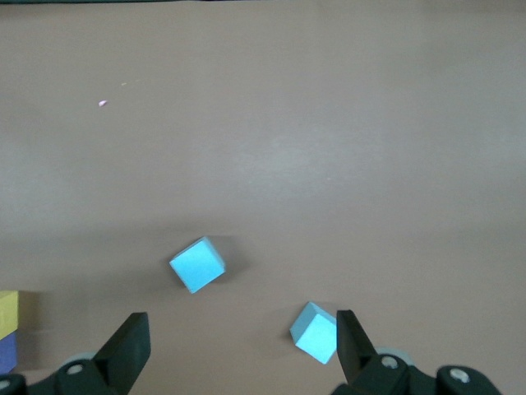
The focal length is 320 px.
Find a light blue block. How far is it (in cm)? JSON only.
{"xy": [198, 265], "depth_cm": 47.4}
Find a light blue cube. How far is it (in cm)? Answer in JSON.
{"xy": [313, 331], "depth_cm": 49.7}
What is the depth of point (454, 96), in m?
0.567
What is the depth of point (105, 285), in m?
0.521
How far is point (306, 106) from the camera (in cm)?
54.4
